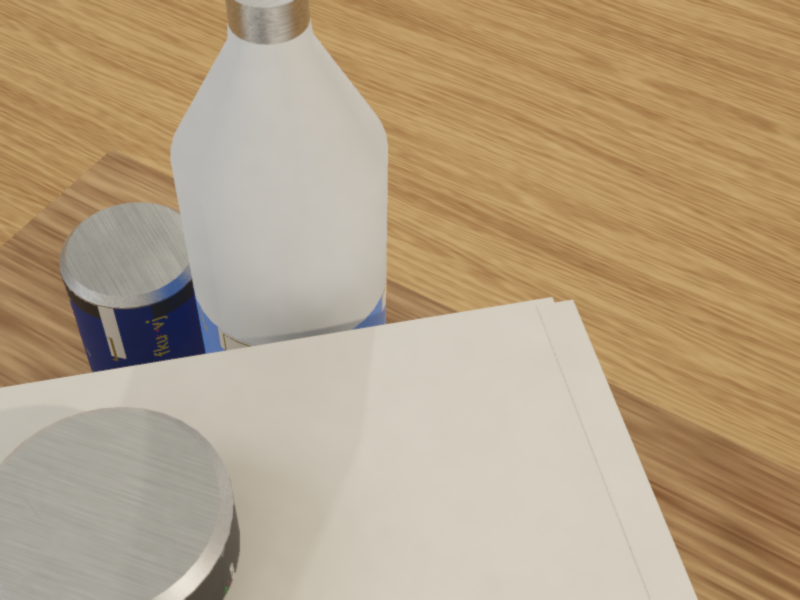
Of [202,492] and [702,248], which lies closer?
[202,492]

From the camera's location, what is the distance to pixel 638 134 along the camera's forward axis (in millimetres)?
1729

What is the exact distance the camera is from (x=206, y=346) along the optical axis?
0.541 meters

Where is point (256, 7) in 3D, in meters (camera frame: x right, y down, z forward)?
(-0.050, -0.101, 0.400)

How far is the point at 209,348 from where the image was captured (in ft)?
1.753

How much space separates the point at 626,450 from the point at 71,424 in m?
0.203

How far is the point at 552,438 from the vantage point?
441 mm

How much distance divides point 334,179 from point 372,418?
0.093m

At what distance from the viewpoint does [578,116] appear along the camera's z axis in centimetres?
175.2

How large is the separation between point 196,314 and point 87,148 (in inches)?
45.49

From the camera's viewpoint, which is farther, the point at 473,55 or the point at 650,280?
the point at 473,55

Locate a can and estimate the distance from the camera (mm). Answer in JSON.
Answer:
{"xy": [132, 286], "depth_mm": 581}

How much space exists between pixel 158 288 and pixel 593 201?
44.71 inches

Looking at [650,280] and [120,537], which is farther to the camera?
[650,280]

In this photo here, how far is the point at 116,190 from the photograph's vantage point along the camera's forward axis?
2.555 feet

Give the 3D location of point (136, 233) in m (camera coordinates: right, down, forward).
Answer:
(-0.138, -0.035, 0.604)

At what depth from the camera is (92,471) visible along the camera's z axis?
38.8 cm

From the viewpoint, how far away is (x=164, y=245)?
59.9cm
